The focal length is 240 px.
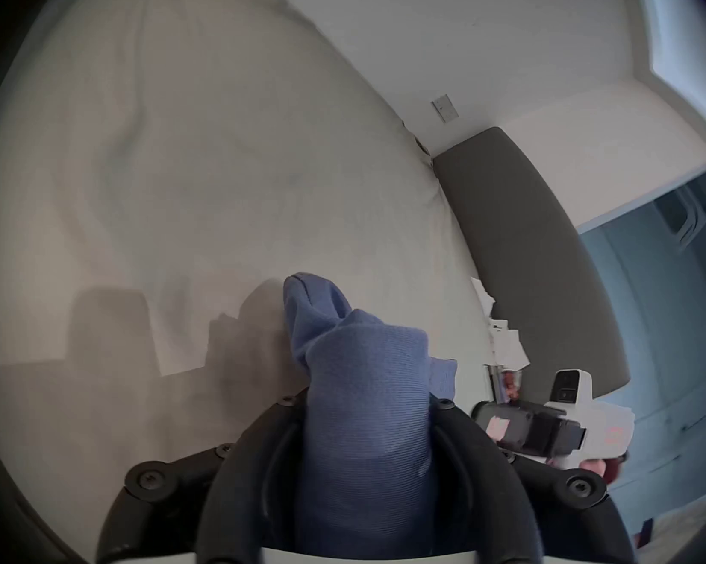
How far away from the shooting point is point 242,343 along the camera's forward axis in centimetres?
13.9

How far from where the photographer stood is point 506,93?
922mm

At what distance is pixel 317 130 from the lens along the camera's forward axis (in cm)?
32.0

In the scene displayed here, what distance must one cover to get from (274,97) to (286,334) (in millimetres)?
307

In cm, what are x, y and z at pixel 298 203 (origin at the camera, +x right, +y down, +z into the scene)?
(-5.4, -7.8, 23.0)

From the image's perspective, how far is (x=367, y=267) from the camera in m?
0.29

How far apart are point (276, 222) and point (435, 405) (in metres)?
0.18

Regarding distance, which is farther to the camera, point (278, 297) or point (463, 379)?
point (463, 379)

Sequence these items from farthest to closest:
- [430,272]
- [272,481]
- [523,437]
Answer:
[430,272]
[523,437]
[272,481]

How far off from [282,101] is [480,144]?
4.310 ft

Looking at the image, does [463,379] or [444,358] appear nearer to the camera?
[444,358]

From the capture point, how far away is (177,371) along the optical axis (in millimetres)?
103

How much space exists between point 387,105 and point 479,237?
833mm

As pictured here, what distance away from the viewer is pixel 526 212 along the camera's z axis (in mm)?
870

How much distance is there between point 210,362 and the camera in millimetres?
119

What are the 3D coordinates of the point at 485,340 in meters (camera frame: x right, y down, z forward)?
(0.410, 0.182, 0.668)

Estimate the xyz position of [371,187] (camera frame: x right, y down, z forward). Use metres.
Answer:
(0.030, -0.162, 0.396)

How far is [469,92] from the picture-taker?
3.160ft

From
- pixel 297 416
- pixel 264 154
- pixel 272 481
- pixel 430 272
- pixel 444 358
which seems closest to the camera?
pixel 272 481

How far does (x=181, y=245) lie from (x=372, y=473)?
0.15 m

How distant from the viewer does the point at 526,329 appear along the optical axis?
2.509 ft

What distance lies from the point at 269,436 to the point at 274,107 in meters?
0.34

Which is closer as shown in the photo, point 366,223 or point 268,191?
point 268,191
